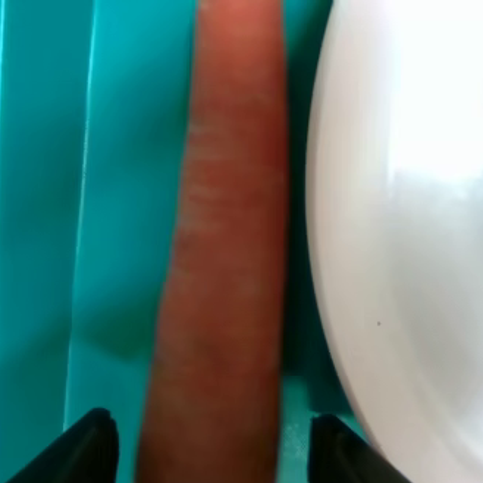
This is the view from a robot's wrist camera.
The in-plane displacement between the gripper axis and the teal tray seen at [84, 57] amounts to 1.1 inches left and 2.7 inches up.
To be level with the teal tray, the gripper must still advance 1.6 inches.
